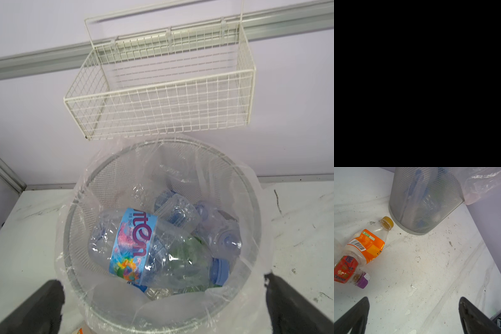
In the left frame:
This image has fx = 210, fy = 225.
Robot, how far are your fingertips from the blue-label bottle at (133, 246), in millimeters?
206 millimeters
